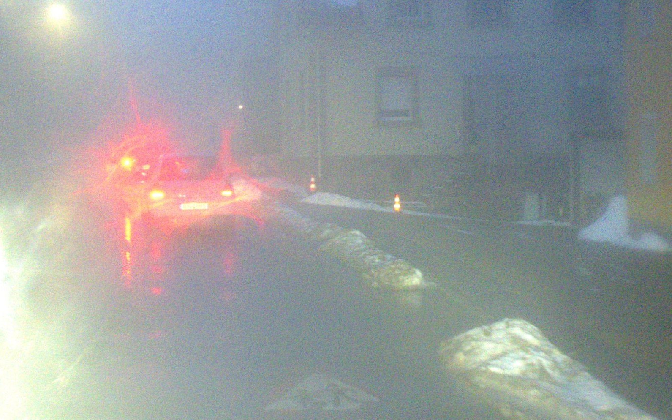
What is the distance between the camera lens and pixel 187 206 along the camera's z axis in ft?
84.0

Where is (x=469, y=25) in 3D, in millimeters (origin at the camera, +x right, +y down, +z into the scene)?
(3696, -5069, 39870)

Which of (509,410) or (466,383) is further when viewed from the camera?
(466,383)

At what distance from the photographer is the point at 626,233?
97.6 feet

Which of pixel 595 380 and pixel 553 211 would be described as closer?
pixel 595 380

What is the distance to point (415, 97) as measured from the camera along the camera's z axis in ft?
131

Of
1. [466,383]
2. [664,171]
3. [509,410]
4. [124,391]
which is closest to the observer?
[509,410]

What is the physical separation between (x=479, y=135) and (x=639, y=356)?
28144 millimetres

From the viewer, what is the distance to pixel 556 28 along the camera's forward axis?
40052mm

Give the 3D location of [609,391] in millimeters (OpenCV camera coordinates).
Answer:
(1882, 1242, 9952)

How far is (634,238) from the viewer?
97.2 feet

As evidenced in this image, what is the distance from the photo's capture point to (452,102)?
3989cm

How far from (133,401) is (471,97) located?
3122 cm

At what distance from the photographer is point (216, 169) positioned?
2572cm

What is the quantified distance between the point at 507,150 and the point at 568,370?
28.5 meters

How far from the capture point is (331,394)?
9.98m

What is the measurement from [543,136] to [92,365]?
1192 inches

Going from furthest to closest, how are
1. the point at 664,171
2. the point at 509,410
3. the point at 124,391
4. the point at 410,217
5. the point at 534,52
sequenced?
the point at 534,52 → the point at 410,217 → the point at 664,171 → the point at 124,391 → the point at 509,410

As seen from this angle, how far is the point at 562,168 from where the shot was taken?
40.2 m

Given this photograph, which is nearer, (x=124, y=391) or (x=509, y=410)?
(x=509, y=410)

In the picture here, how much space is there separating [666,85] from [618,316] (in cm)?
1372

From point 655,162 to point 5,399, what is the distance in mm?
20833

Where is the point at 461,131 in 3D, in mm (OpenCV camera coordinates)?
(3455, -2158, 39931)
